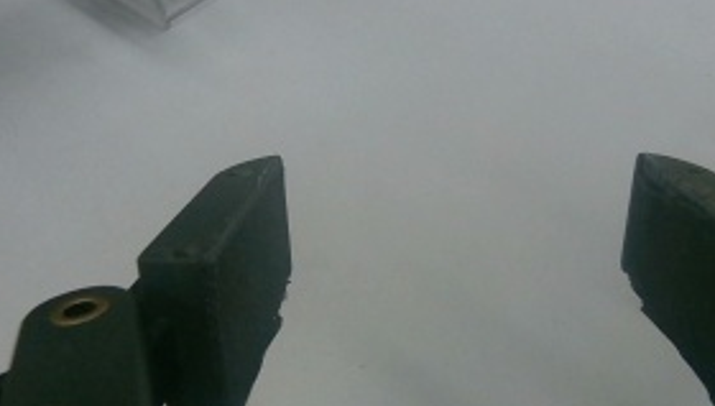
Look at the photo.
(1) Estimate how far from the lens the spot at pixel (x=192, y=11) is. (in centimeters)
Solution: 31.6
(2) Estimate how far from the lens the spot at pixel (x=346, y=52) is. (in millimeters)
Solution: 279
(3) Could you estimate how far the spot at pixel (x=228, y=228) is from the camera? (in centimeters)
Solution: 8.0
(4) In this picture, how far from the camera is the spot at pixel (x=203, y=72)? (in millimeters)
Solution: 283
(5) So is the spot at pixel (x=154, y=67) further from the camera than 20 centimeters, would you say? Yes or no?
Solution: yes
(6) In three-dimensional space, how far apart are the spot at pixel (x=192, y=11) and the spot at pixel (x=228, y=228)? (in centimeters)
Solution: 27.0
